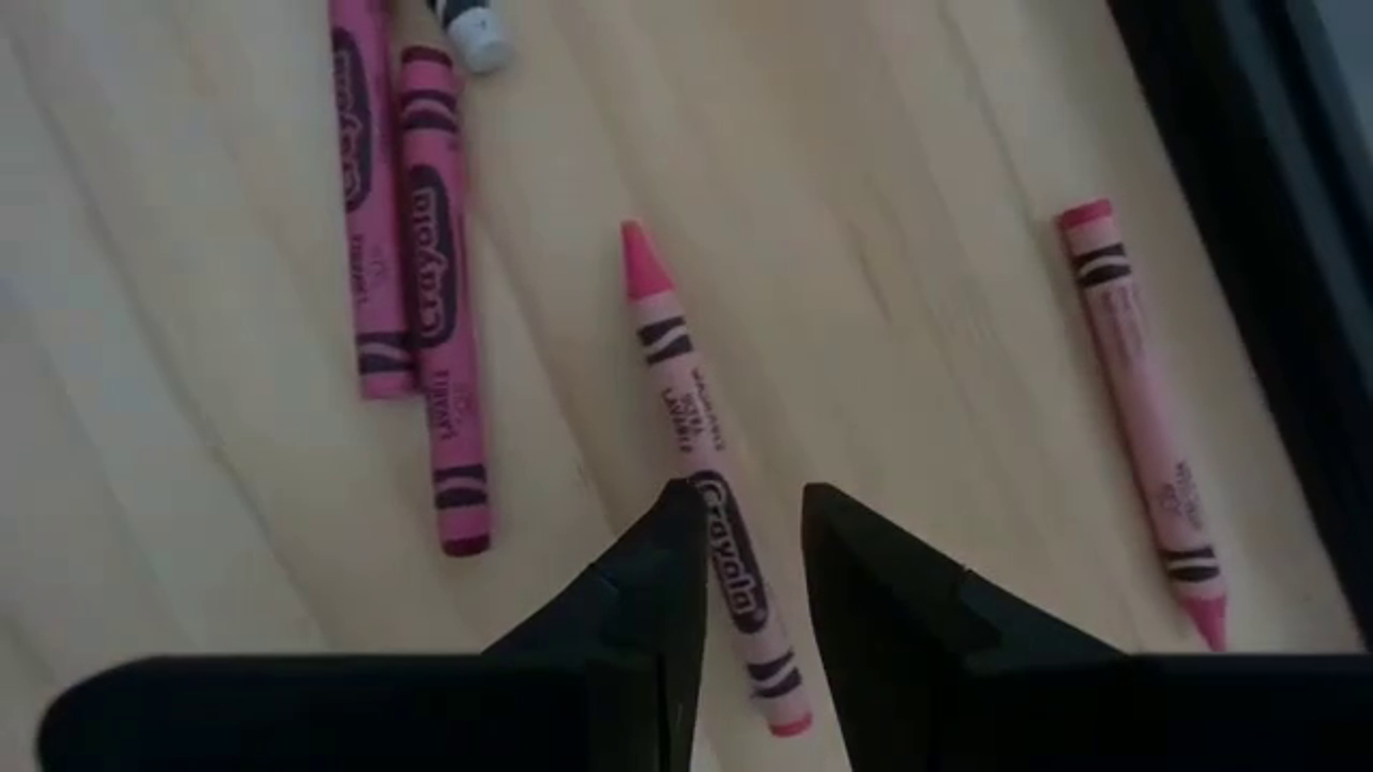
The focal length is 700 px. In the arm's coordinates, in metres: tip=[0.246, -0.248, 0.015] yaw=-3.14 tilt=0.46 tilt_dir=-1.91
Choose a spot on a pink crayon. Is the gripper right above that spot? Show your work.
Pink crayon: pixel (1103, 275)
Going straight down, the gripper lands at: (743, 502)
Error right in the image ≈ 0.070 m
Error up in the image ≈ 0.042 m
Image right, in the arm's axes = (cos(yaw), sin(yaw)) = (cos(-3.14), sin(-3.14)) = (-1.000, -0.002)
Image up, in the arm's axes = (-sin(yaw), cos(yaw)) = (0.002, -1.000)
Move = error right × image right + error up × image up = 0.070 × (-1.000, -0.002) + 0.042 × (0.002, -1.000) = (-0.070, -0.042) m
Target = tip + move = (0.246, -0.248) + (-0.070, -0.042) = (0.176, -0.290) m
Distance to move = √((-0.070)² + (-0.042)²) = 0.082 m
Lined up (within 0.02 m)? 0.082 ≥ 0.02, so no
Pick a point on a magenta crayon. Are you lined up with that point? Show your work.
Magenta crayon: pixel (432, 138)
Going straight down, the gripper lands at: (743, 502)
Error right in the image ≈ -0.053 m
Error up in the image ≈ 0.059 m
Image right, in the arm's axes = (cos(yaw), sin(yaw)) = (cos(-3.14), sin(-3.14)) = (-1.000, -0.002)
Image up, in the arm's axes = (-sin(yaw), cos(yaw)) = (0.002, -1.000)
Move = error right × image right + error up × image up = -0.053 × (-1.000, -0.002) + 0.059 × (0.002, -1.000) = (0.053, -0.059) m
Target = tip + move = (0.246, -0.248) + (0.053, -0.059) = (0.299, -0.307) m
Distance to move = √(0.053² + (-0.059)²) = 0.079 m
Lined up (within 0.02 m)? 0.079 ≥ 0.02, so no
